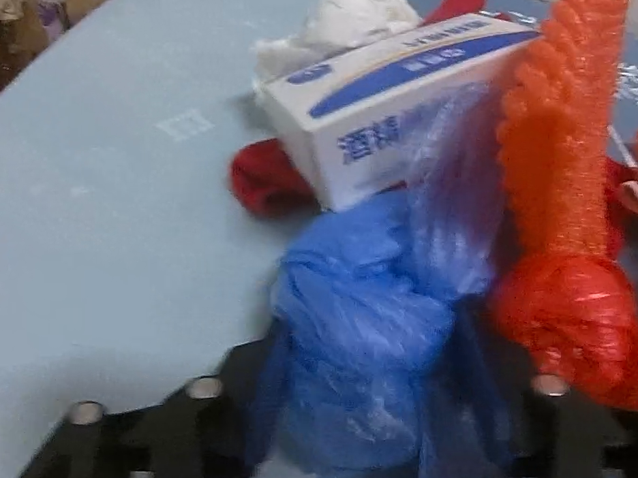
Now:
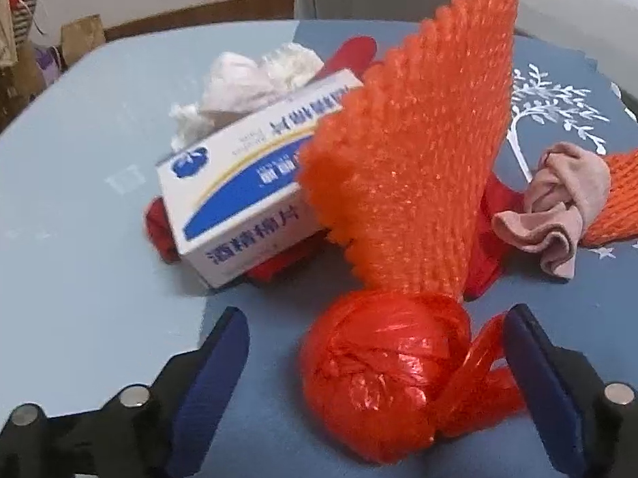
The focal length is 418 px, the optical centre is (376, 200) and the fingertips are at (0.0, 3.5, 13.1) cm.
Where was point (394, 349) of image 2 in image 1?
[595, 321]
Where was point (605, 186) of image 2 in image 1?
out of view
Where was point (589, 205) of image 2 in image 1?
out of view
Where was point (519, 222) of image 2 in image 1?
out of view
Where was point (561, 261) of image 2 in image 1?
out of view
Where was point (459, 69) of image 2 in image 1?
[601, 32]
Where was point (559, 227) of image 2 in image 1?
out of view
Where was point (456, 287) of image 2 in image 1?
[603, 255]
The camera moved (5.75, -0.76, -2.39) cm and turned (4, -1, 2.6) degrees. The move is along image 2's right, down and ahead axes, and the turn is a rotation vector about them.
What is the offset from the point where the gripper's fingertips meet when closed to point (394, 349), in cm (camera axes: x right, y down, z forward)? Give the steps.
Same point in image 1: (595, 321)
Lens distortion: too large to triangulate
Depth by eye ≈ 11.4 cm
Right of the camera ≈ 0.5 cm
Down from the camera ≈ 4.3 cm
Offset = (right, down, depth) − fingertips = (0.5, 4.3, 11.4) − (0.0, 3.5, 13.1) = (0.5, 0.8, -1.7) cm
Is that point where the fingertips would close? yes
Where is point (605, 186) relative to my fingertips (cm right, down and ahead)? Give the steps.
Same point in image 1: out of view, so can't triangulate
Depth by eye ≈ 18.3 cm
Right of the camera ≈ 11.3 cm
Down from the camera ≈ -0.7 cm
Offset = (right, down, depth) − fingertips = (11.3, -0.7, 18.3) − (0.0, 3.5, 13.1) = (11.3, -4.2, 5.2) cm
Is that point where the fingertips would close? no
